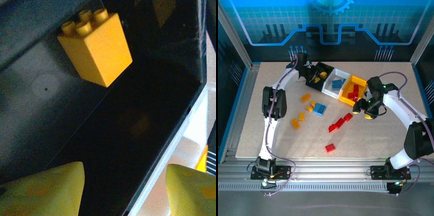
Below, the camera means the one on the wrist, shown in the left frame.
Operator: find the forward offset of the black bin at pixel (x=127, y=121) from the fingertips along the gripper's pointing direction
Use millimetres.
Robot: The black bin at pixel (x=127, y=121): 59 mm.
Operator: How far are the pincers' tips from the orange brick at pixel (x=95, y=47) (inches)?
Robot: I'd put it at 3.0 in.
